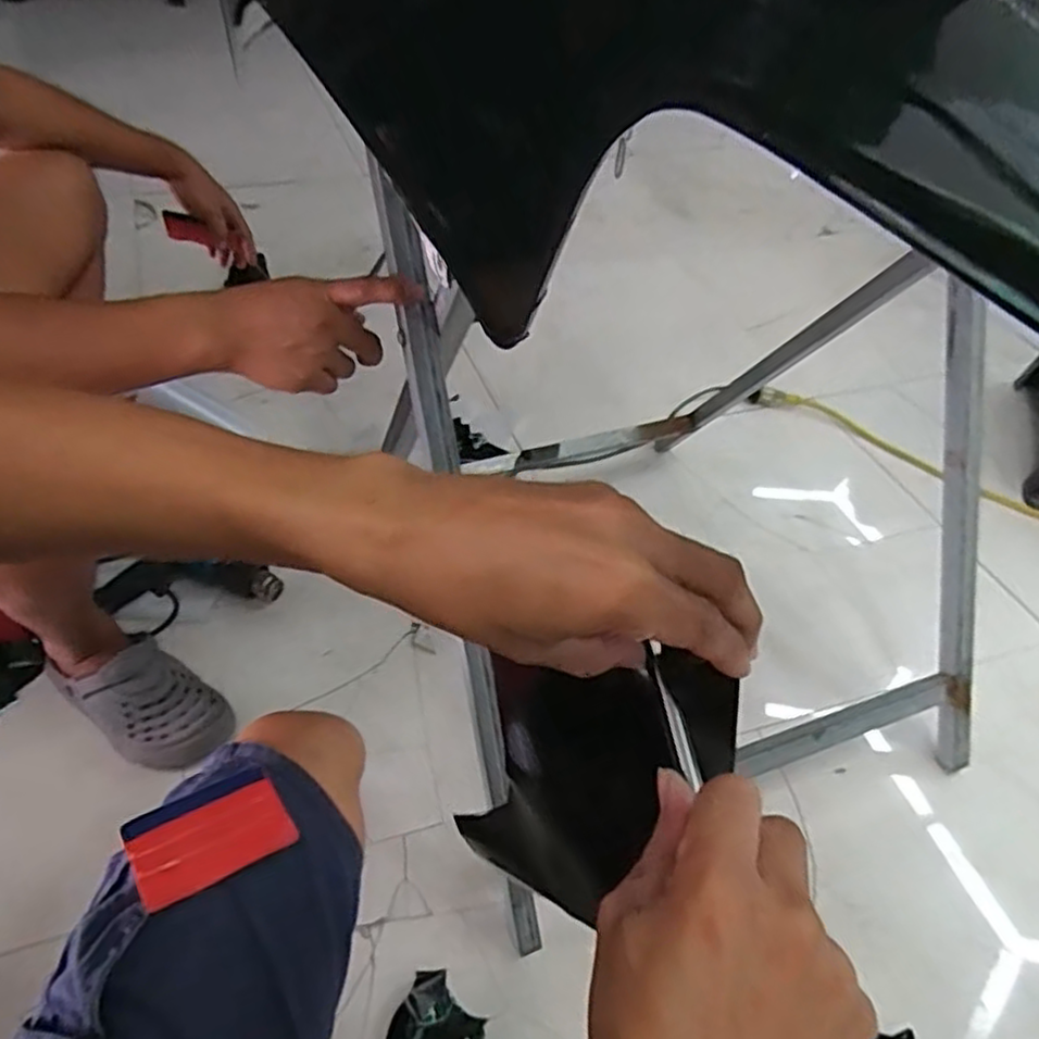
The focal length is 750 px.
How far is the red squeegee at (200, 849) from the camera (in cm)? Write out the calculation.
Edge pixels: (130, 877), (283, 801)
Physical size ≈ 11.6 cm
Apparent size = √((283 − 130)² + (877 − 801)²) = 171 px
Depth = focal length × physical size ÷ apparent size = 750 × 11.6 ÷ 171 = 50.9 cm
